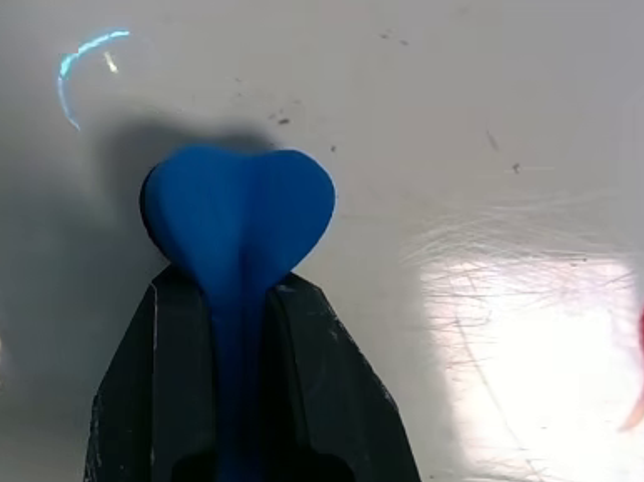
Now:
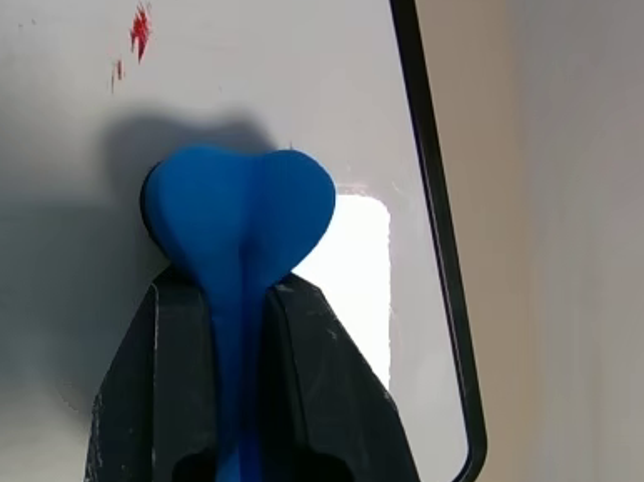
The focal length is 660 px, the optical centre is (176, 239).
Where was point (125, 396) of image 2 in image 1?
on the gripper
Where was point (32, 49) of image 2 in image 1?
[528, 226]
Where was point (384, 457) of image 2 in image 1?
on the gripper
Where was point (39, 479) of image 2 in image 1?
out of view
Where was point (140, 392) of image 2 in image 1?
on the gripper
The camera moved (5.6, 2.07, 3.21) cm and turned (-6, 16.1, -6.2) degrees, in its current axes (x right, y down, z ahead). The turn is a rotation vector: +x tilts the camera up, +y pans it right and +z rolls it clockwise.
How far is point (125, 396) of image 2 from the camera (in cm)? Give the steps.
Same point in image 1: it moves with the camera, so can't triangulate
Depth ≈ 8.7 cm
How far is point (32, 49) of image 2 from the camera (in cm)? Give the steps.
Same point in image 1: (528, 226)
Lens distortion: small
With the camera's turn undone = (528, 226) rotated by (6, -16.1, 6.2) degrees = (320, 186)
Disparity in x = 320 − 32 = 288 px
Pixels from centre = 320 − 176 = 144 px
Depth = (focal length × move right − pixels from centre × move ahead) / disparity = (660 × 5.6 − 144 × 3.21) / 288 = (3696 − 462.24) / 288 = 3233.76 / 288 = 11.2 cm
